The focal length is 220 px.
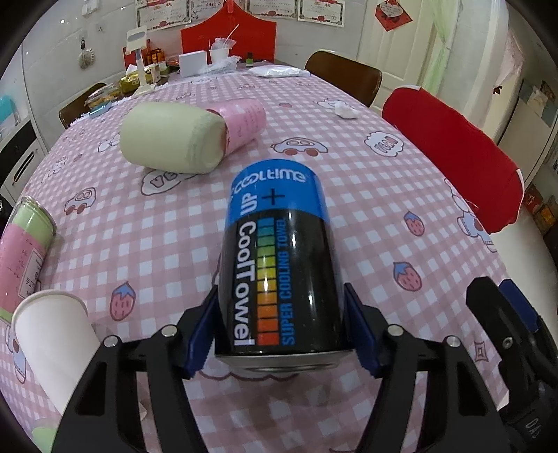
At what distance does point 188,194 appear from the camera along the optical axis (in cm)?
19.1

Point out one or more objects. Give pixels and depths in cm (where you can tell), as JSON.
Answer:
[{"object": "white paper cup", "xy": [52, 342]}, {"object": "pink checked tablecloth", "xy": [366, 216], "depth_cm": 18.9}]

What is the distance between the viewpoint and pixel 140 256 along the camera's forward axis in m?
0.148

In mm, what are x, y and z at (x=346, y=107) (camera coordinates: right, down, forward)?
(113, -215, 312)

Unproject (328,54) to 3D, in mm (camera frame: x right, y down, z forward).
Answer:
(190, -709, 620)

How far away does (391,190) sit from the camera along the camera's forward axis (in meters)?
0.216

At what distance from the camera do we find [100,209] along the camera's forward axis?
17.4 cm

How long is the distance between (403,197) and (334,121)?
182 mm

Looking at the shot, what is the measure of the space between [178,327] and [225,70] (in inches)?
26.67

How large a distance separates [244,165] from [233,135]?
0.035 metres

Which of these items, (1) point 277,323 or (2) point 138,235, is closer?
(1) point 277,323

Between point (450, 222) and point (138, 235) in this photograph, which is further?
point (450, 222)

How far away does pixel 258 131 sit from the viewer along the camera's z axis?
0.760ft

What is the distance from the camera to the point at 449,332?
0.123 m

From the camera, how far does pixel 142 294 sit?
0.130 metres

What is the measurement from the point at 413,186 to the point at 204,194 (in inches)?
9.41

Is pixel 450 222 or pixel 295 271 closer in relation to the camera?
pixel 295 271

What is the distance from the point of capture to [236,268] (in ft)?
0.299
